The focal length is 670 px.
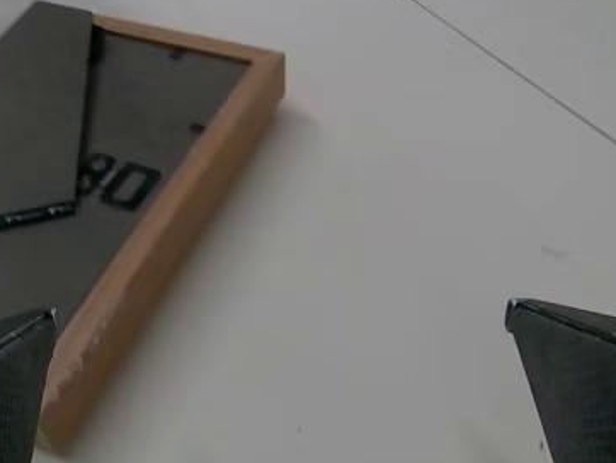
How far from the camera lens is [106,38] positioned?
252 millimetres

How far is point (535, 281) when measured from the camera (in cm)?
20.3

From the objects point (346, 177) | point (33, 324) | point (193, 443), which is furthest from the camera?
point (346, 177)

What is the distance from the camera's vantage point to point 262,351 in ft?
0.616

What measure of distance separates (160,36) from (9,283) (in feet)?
0.377

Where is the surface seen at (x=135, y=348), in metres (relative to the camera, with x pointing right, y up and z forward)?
(-0.050, -0.034, 0.189)

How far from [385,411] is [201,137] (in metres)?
0.102

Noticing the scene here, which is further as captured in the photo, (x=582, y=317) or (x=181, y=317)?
(x=181, y=317)

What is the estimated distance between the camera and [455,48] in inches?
11.09

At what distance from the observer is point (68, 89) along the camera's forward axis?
231 mm

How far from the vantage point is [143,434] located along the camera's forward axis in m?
0.170

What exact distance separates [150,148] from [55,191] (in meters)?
0.033

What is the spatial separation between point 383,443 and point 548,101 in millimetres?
152

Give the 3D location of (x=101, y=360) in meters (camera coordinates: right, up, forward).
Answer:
(-0.055, -0.034, 0.173)

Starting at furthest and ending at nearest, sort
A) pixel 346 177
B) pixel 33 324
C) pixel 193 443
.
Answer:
1. pixel 346 177
2. pixel 193 443
3. pixel 33 324

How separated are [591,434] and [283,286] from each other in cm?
12.5

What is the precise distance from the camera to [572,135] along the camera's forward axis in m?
0.247

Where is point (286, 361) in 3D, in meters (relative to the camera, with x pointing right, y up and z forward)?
(-0.006, -0.036, 0.185)

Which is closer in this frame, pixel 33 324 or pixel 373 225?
pixel 33 324

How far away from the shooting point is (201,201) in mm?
210

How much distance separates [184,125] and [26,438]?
0.150m

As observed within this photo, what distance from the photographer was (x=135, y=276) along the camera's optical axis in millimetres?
180

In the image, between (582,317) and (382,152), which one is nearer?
(582,317)
